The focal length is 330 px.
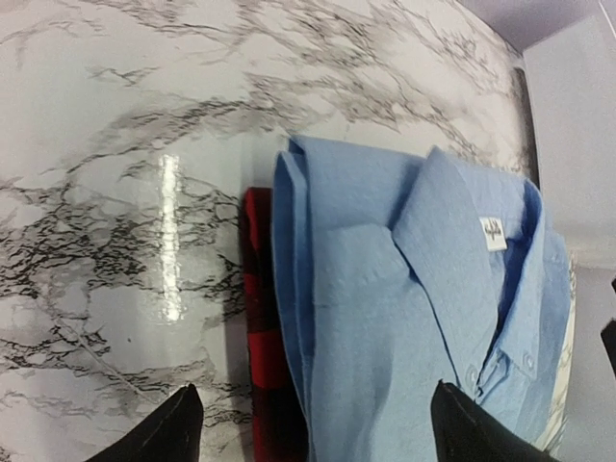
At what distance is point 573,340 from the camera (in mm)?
463

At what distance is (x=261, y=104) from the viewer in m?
0.170

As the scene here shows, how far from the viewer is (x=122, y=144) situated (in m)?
0.131

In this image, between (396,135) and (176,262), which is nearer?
(176,262)

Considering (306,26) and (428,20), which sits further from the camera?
(428,20)

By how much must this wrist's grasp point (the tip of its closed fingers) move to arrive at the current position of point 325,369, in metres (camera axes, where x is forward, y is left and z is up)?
(0.013, -0.003, 0.008)

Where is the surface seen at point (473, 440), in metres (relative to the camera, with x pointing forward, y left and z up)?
(0.063, -0.039, -0.050)

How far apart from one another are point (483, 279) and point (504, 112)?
0.980 feet

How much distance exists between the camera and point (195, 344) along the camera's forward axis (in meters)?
0.144

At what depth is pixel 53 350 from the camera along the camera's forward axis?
10.8cm

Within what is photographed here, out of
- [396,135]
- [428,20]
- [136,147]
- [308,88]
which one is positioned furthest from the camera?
[428,20]

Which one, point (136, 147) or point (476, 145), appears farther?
point (476, 145)

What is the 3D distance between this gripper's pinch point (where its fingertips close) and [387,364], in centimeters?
3.4

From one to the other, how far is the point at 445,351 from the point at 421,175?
0.077 metres

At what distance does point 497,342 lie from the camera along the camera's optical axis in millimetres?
158

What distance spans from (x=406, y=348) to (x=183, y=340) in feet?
0.332

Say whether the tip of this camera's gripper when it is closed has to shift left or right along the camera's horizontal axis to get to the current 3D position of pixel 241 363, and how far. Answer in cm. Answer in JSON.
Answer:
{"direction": "left", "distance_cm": 3.8}

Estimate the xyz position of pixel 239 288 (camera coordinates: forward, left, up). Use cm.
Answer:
(15.8, 3.7, -2.5)

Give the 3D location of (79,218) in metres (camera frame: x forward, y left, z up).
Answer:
(0.120, 0.106, 0.009)

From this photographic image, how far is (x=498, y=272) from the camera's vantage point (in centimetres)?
17.1

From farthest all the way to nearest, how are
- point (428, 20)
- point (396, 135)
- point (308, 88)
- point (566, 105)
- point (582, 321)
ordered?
point (582, 321)
point (566, 105)
point (428, 20)
point (396, 135)
point (308, 88)

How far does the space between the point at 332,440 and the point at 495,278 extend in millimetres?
129

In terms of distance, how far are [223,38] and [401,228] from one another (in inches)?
5.73

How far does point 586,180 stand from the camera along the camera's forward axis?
26.8 centimetres

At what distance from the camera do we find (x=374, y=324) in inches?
4.44

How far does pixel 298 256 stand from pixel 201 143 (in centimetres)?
8.3

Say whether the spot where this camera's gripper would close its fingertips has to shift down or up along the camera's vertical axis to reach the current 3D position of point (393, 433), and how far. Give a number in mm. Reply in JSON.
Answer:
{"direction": "down", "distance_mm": 27}
